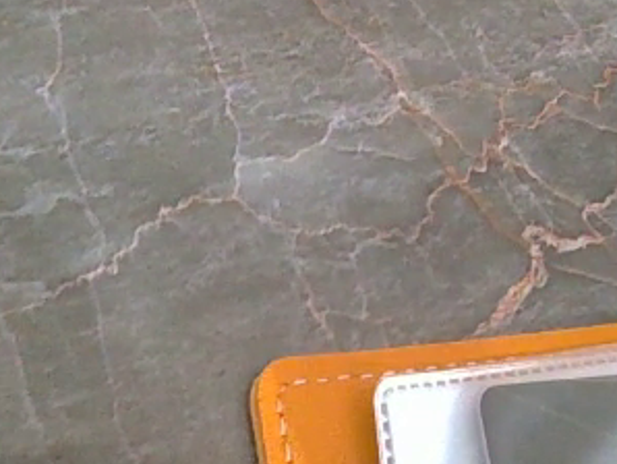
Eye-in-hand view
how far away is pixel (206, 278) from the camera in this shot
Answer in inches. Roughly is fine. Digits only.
4

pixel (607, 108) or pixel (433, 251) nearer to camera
pixel (433, 251)

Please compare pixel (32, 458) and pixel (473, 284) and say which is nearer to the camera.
pixel (32, 458)

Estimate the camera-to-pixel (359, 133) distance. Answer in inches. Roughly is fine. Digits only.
5

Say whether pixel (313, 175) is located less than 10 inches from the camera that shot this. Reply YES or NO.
YES

